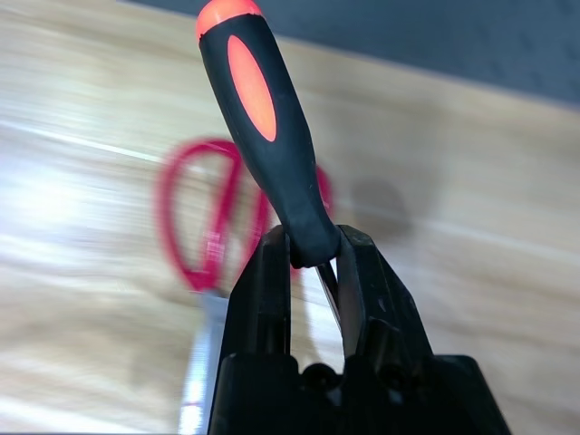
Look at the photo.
In this image, the red-handled scissors at 213,213 is behind the screwdriver at 268,137 by roughly 0.094 meters.
The distance from the camera to the spot at pixel 53,20 is 0.225 meters.
The distance of the red-handled scissors at 213,213 from the spot at pixel 133,130 is about 0.071 meters.
From the viewpoint of this photo, the spot at pixel 325,374 is 0.061 meters away.
The distance of the spot at pixel 325,374 from the screwdriver at 268,137 is about 0.069 meters.
Between the spot at pixel 343,125 and the spot at pixel 148,299, the one more in the foreground is the spot at pixel 148,299.
From the viewpoint of this photo, the spot at pixel 133,130 is 0.211 meters away.
The estimated distance from the spot at pixel 38,261 to the spot at pixel 148,299 is 0.063 meters.
